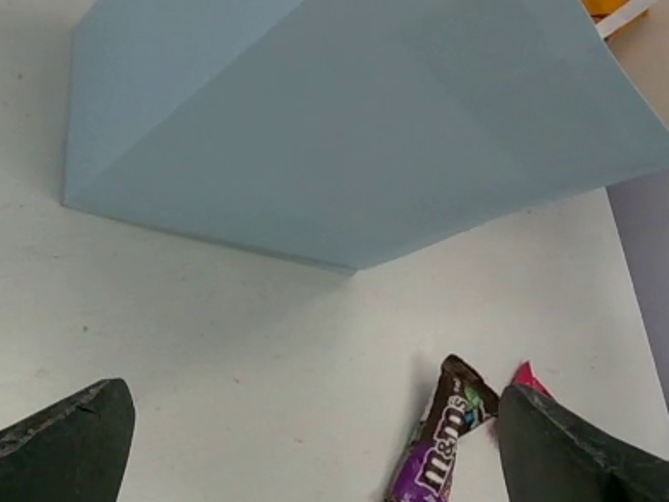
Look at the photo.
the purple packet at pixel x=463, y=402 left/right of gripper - right
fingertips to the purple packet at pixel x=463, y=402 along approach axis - 18 cm
